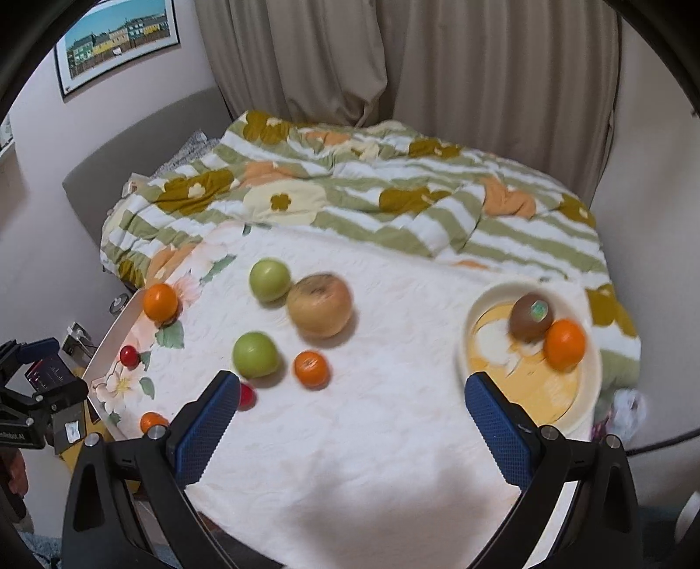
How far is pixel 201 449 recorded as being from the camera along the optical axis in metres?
0.068

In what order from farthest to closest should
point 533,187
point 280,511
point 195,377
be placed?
point 533,187 → point 195,377 → point 280,511

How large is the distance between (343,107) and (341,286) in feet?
4.233

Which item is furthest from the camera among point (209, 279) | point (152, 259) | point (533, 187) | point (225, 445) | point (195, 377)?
point (533, 187)

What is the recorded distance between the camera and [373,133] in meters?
1.061

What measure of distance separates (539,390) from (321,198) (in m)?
0.735

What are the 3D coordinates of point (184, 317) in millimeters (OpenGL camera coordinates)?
(-243, -27, -339)

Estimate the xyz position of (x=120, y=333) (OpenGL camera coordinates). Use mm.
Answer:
(-360, -54, -304)

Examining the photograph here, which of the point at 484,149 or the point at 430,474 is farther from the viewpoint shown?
the point at 484,149

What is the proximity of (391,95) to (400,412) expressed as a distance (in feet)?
4.525

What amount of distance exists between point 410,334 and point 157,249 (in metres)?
0.893

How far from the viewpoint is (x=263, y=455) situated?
227 mm

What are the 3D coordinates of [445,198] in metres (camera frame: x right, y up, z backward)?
(0.269, 0.286, -0.689)

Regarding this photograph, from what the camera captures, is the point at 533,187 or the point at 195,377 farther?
the point at 533,187

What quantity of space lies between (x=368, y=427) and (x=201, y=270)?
0.349m

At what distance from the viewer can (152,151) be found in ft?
2.998

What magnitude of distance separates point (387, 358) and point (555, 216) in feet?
2.797

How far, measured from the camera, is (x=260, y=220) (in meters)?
0.767

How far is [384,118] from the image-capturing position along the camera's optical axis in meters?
1.168

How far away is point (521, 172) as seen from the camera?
0.890 meters

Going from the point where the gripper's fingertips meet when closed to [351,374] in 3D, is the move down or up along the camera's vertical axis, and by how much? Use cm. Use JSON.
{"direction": "down", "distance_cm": 4.3}

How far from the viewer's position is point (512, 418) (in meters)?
0.071

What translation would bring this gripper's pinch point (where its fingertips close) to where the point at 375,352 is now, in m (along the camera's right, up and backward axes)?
(0.027, -0.022, -0.162)

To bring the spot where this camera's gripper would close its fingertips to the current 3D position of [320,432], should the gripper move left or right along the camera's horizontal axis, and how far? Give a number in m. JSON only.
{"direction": "left", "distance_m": 0.031}

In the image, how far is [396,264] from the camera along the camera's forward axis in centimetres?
36.8

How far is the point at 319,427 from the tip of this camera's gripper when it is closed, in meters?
0.151

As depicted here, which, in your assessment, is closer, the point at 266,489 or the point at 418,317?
the point at 266,489
